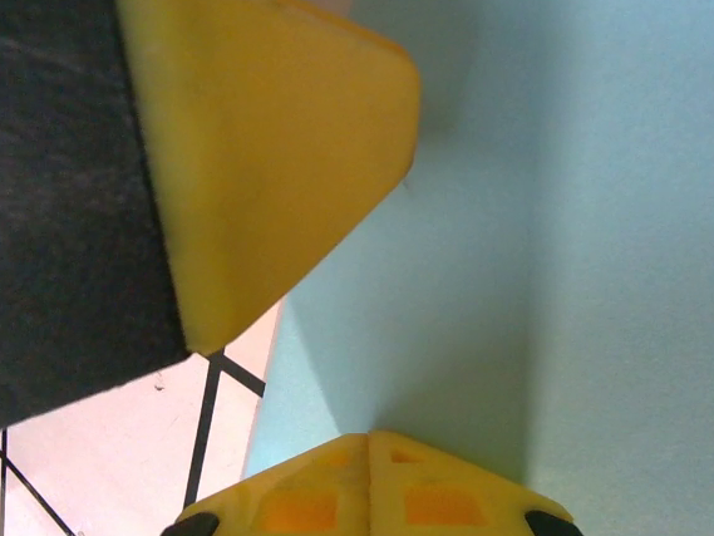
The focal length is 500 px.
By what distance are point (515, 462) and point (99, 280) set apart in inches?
2.66

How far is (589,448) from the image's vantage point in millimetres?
73

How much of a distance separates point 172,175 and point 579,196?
0.179 ft

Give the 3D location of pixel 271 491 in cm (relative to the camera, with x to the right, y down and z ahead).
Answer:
(-1.2, 3.2, 7.0)

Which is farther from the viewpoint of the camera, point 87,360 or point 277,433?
point 277,433

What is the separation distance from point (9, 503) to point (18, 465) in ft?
0.081

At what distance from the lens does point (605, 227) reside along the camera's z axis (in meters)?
0.068

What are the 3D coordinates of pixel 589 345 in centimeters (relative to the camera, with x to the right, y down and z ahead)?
(3.3, 1.1, 7.1)

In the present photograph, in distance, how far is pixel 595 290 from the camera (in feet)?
0.228

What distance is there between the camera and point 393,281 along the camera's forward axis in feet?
0.285

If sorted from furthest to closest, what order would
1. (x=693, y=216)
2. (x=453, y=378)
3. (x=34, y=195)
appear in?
(x=453, y=378) > (x=693, y=216) > (x=34, y=195)

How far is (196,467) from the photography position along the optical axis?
0.411 feet

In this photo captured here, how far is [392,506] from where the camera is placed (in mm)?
65

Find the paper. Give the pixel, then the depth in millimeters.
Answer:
[584,222], 69 millimeters

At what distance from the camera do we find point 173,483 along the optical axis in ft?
0.432

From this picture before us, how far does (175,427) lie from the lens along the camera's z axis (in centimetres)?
12.8
